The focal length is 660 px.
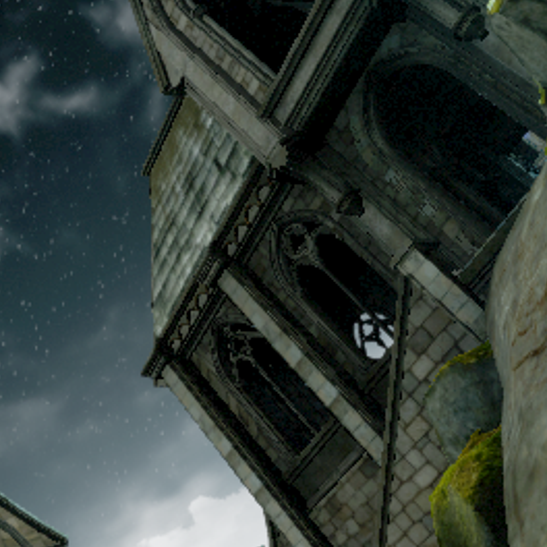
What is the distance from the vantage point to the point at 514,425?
22.3 feet

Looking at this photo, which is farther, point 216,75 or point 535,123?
point 216,75

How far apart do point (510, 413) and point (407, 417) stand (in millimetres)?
4826

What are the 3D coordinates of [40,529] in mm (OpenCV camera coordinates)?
(-9452, 10292, 24566)

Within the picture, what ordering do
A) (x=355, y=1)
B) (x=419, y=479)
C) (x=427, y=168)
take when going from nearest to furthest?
(x=419, y=479) < (x=355, y=1) < (x=427, y=168)

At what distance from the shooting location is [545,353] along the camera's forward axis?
6.58 metres

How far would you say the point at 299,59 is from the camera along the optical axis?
1520cm

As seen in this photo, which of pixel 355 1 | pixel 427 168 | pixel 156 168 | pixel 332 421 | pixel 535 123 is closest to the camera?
pixel 535 123

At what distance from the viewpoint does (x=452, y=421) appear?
975cm

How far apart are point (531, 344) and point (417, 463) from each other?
5295 mm

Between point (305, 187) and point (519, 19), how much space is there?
26.9 feet

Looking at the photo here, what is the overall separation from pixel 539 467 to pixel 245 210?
12161 mm

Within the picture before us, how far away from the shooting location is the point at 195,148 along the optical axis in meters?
20.5

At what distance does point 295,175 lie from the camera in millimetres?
15401

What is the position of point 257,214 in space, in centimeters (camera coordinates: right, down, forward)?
(-46, -129, 1692)

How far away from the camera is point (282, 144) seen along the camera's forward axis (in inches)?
598

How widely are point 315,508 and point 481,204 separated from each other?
8332 millimetres

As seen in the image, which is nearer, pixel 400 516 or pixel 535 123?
pixel 400 516

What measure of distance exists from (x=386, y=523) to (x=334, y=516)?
3.71 m

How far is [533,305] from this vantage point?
7.37 meters

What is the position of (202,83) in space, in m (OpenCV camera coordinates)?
(-1.77, -4.22, 16.76)

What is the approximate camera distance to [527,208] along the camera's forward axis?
371 inches
